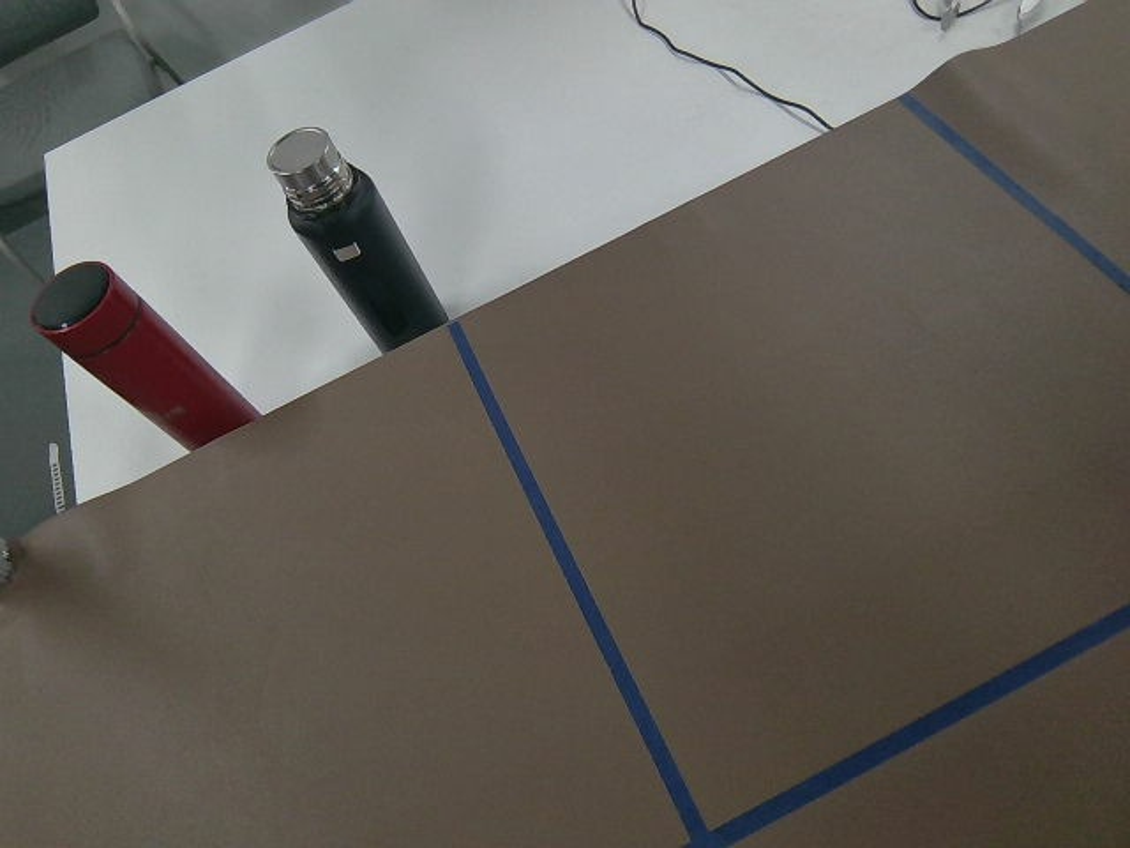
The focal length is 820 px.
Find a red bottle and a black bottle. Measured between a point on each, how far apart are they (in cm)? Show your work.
Red bottle: at (89, 313), depth ≈ 55.3 cm
Black bottle: at (339, 216), depth ≈ 60.0 cm
Offset in the image plane ≈ 17.4 cm
Depth offset = 60.0 - 55.3 = 4.7 cm
Distance = √(offset in the image plane² + depth offset²) = √(17.4² + 4.7²) = 18.0 cm
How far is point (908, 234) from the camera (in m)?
0.58
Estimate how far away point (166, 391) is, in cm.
61.7
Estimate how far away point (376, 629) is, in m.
0.52
